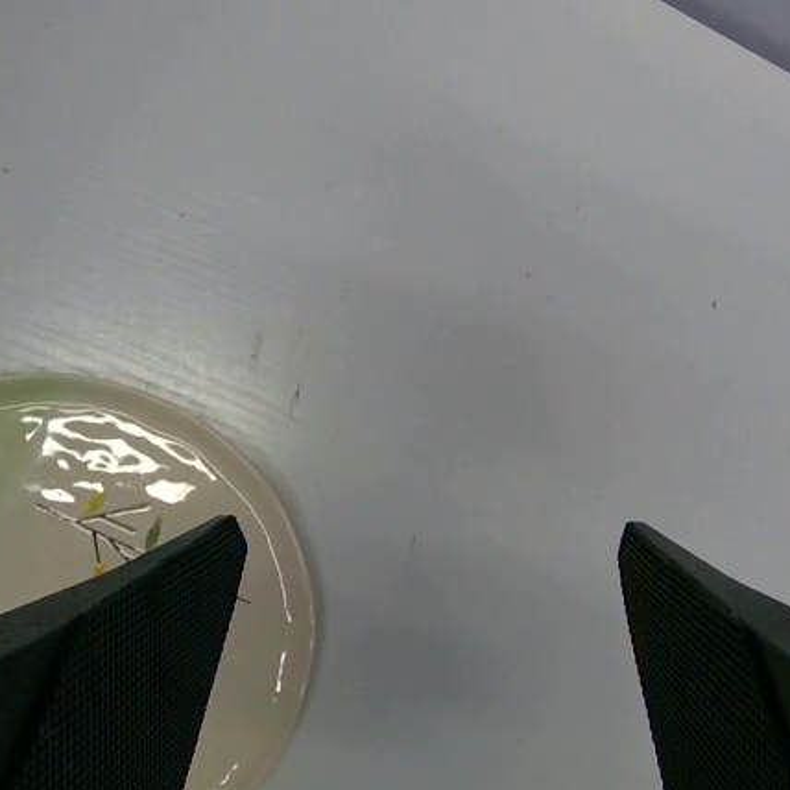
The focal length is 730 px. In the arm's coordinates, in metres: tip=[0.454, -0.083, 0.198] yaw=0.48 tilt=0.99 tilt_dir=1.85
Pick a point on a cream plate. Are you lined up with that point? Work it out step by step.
Cream plate: at (11, 488)
Spot straight below the gripper: (324, 515)
Gap right in the picture ≈ -0.128 m
Gap up in the picture ≈ 0.009 m
Picture right, in the arm's axes = (cos(yaw), sin(yaw)) = (cos(0.48), sin(0.48)) = (0.887, 0.462)
Picture up, in the arm's axes = (-sin(yaw), cos(yaw)) = (-0.462, 0.887)
Move = gap right × picture right + gap up × picture up = -0.128 × (0.887, 0.462) + 0.009 × (-0.462, 0.887) = (-0.118, -0.051) m
New position = tip + move = (0.454, -0.083) + (-0.118, -0.051) = (0.336, -0.134) m
Distance to move = √((-0.118)² + (-0.051)²) = 0.129 m
Lined up (within 0.02 m)? 0.129 ≥ 0.02, so no
